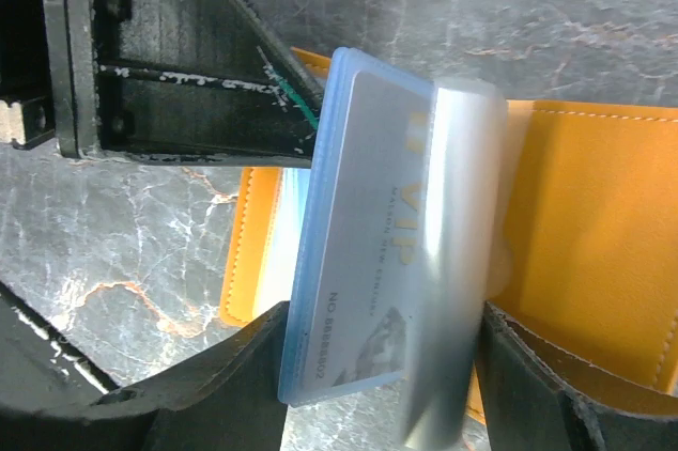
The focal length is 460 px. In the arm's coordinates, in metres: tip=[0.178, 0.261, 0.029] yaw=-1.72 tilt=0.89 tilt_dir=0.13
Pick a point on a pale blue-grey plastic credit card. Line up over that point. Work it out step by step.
Pale blue-grey plastic credit card: at (352, 310)
Going straight down, the gripper lands at: (384, 309)
Error right in the image ≈ 0.001 m
Error up in the image ≈ 0.004 m
Image right, in the arm's axes = (cos(yaw), sin(yaw)) = (cos(-1.72), sin(-1.72)) = (-0.149, -0.989)
Image up, in the arm's axes = (-sin(yaw), cos(yaw)) = (0.989, -0.149)
Move = error right · image right + error up · image up = 0.001 · (-0.149, -0.989) + 0.004 · (0.989, -0.149) = (0.004, -0.002) m
Goal = tip + move = (0.178, 0.261) + (0.004, -0.002) = (0.182, 0.259) m
Length of the move = √(0.004² + (-0.002)²) = 0.004 m
Lined up before the move (within 0.02 m)? 0.004 < 0.02, so yes
